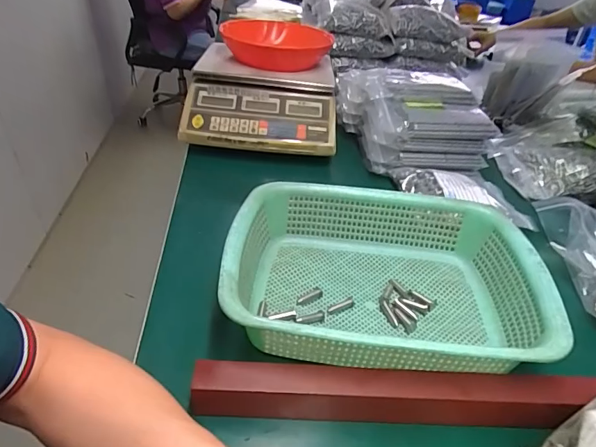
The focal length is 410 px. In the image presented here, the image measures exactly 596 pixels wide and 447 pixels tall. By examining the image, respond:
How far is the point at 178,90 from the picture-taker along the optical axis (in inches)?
91.41

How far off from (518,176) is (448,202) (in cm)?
29.7

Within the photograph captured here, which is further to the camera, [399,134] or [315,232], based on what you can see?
[399,134]

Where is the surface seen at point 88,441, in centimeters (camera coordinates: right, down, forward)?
(-13.5, 14.1, 26.5)

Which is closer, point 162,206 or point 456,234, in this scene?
point 456,234

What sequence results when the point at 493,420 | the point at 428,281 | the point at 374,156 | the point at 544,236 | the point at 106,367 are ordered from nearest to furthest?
the point at 106,367, the point at 493,420, the point at 428,281, the point at 544,236, the point at 374,156

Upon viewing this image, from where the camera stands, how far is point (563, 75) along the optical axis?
0.846 metres

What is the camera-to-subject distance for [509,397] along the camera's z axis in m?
0.330

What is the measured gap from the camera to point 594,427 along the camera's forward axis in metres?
0.274

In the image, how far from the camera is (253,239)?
44.2 centimetres

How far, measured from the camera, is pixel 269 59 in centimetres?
69.0

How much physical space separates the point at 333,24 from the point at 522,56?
0.406 metres

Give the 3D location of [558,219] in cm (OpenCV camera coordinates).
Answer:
(35.3, -0.5, 55.8)

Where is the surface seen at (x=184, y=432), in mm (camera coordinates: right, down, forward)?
(-75, 138, 272)

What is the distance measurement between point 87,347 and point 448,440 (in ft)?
1.049

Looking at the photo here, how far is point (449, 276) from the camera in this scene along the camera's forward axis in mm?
478

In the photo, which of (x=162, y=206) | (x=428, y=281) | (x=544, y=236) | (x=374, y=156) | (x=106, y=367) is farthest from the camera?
(x=162, y=206)

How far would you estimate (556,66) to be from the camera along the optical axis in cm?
84.6

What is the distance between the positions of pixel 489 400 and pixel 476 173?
0.446 m

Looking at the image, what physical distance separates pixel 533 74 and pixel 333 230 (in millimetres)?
630

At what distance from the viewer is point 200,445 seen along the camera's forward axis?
10.46 inches

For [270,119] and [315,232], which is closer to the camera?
[315,232]

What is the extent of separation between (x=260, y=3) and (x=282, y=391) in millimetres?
1580
